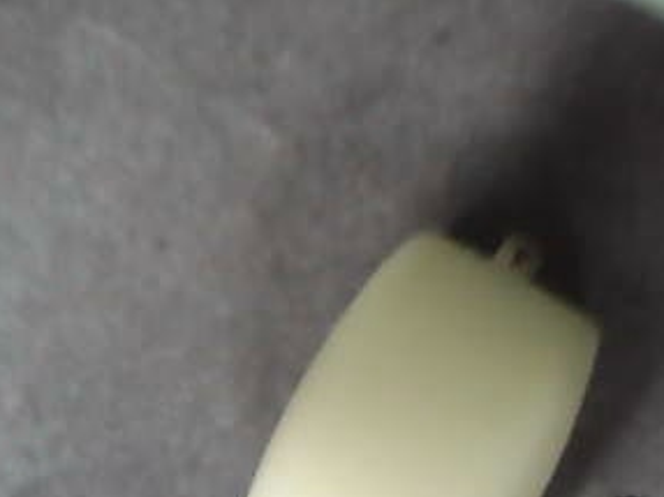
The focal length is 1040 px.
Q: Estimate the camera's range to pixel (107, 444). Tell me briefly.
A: 8 in or so.
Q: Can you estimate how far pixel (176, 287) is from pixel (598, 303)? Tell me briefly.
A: Around 3 in, point to point.
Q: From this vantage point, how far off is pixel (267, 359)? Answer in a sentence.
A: It's roughly 7 in from the lens.
